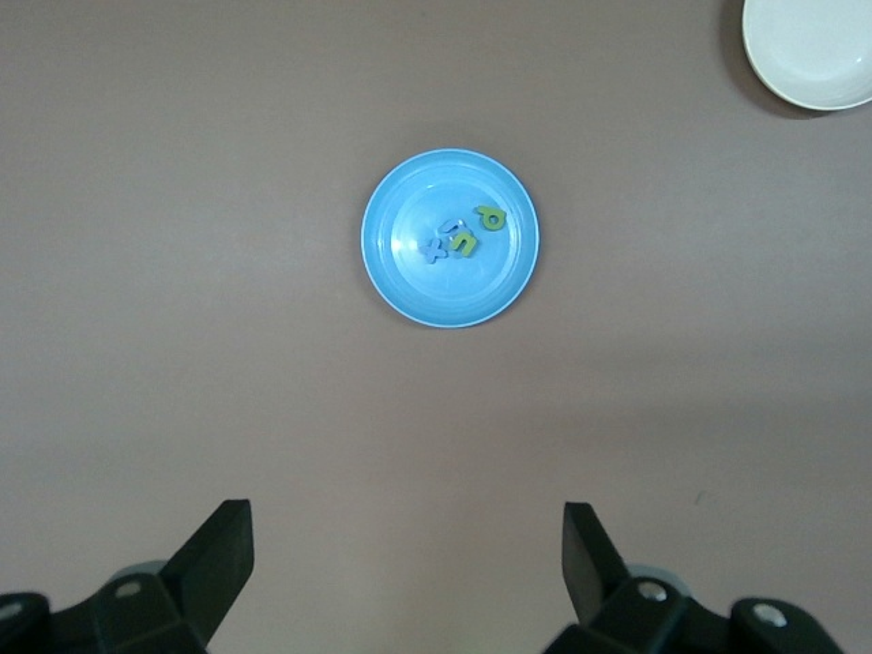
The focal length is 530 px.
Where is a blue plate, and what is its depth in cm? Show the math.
Location: (410, 273)
Opposite edges: (450, 149), (450, 327)
Size in pixels = 327 - 149 = 178 px
Real size ~ 19.9 cm
Depth = focal length * real size / size in pixels = 530 * 19.9 / 178 = 59.3 cm
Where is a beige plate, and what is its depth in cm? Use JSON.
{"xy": [815, 48], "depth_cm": 58.1}
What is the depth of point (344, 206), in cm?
61.5
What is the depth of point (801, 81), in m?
0.583
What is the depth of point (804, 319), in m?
0.616
